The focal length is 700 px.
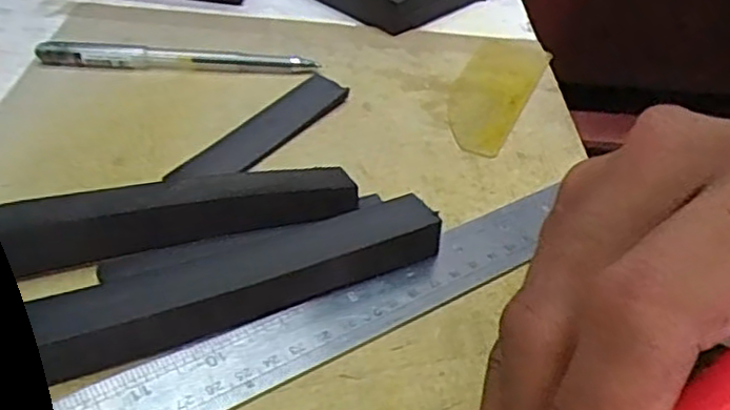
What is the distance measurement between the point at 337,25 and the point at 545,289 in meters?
0.341

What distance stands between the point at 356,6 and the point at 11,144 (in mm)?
230

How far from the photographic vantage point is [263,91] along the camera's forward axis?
1.216 ft

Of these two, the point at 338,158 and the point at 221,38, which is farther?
the point at 221,38

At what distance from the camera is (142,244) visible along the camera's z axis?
25.8cm

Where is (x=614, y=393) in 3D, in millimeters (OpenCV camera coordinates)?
(42, 32, 116)

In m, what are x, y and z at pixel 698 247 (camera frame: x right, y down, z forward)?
(0.056, 0.007, 0.117)

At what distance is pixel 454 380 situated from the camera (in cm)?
23.3

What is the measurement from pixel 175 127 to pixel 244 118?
0.034 m

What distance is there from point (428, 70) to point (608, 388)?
0.308m

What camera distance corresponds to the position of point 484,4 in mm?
494

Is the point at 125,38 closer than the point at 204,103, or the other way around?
the point at 204,103

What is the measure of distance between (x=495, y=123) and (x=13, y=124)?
23.8 cm

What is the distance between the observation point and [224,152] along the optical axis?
31.9 cm

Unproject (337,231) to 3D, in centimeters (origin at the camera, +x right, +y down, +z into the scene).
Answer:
(-1.0, 1.0, 26.2)

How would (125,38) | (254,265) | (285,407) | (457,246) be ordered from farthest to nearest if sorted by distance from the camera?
(125,38), (457,246), (254,265), (285,407)

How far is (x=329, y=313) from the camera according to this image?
0.810 ft

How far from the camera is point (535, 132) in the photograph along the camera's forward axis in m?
0.357

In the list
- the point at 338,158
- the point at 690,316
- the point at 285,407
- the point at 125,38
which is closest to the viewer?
the point at 690,316

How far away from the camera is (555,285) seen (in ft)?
0.454

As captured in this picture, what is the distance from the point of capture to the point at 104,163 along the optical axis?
31.2cm

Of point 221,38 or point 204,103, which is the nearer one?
point 204,103
